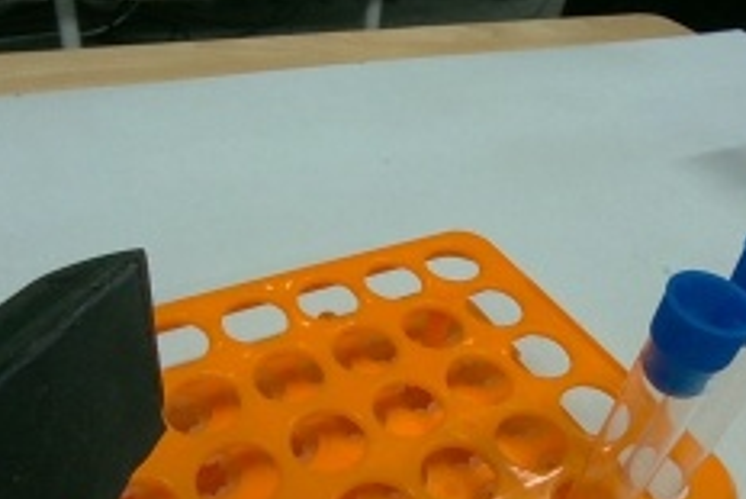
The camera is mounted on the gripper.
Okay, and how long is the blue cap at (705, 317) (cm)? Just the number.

2

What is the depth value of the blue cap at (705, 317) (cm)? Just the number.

13

